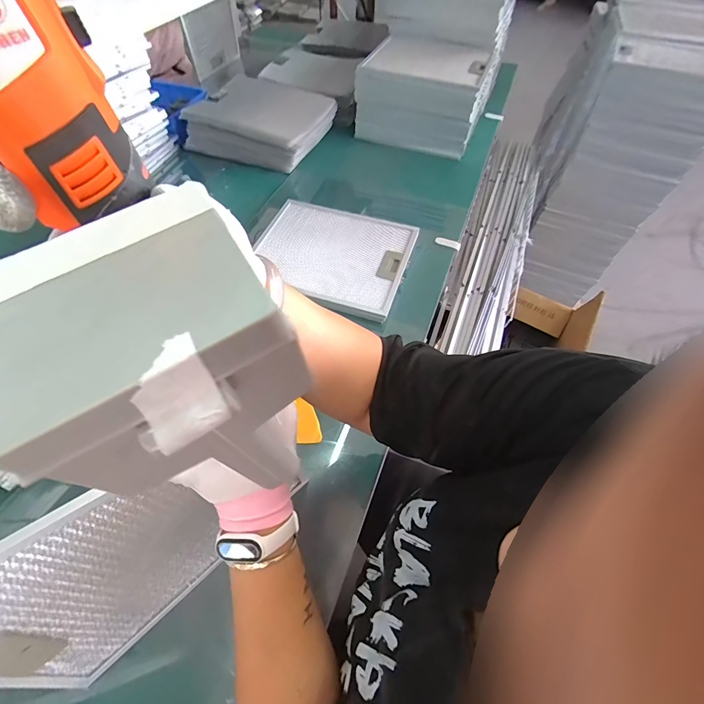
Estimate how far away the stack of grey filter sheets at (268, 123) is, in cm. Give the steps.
Edges: (184, 108), (320, 140)
Actual size ≈ 40.9 cm
Size in pixels = √((320 − 184)² + (140 − 108)²) = 140 px
Focal length ≈ 360 px
Distance = focal length × actual size ÷ size in pixels = 360 × 40.9 ÷ 140 = 105.2 cm
